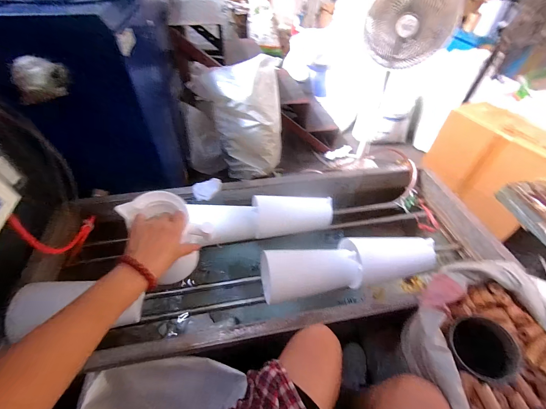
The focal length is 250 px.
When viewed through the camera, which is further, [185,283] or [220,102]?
[220,102]

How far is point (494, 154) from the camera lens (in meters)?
0.88

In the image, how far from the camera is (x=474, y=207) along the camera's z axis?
3.156ft

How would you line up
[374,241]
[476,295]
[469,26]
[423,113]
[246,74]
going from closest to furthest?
[476,295]
[374,241]
[246,74]
[423,113]
[469,26]

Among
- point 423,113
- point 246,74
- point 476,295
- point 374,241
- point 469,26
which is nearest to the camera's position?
point 476,295

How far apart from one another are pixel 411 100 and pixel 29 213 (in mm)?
2089

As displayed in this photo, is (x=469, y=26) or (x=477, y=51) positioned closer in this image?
(x=477, y=51)

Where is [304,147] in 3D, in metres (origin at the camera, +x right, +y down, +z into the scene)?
(0.216, -0.392, 1.707)

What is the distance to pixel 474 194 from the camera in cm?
95.8

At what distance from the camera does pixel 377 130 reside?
184.7 centimetres

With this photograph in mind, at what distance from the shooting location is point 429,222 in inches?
34.30

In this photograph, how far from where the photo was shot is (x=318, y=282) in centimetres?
68.2

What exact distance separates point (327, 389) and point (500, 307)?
0.40m

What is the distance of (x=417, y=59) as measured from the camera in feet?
3.64

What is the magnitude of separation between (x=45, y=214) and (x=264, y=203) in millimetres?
598

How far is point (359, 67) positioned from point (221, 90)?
42.50 inches

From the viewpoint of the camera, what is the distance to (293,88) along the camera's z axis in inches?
64.03

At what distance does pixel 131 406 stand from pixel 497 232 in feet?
3.98

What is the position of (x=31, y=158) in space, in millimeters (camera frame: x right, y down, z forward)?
(-609, -116, 629)

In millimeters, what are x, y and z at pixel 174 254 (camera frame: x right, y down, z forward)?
(-154, 78, 391)

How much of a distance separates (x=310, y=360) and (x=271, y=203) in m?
0.41

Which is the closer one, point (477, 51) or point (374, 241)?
point (374, 241)

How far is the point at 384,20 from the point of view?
1140 mm
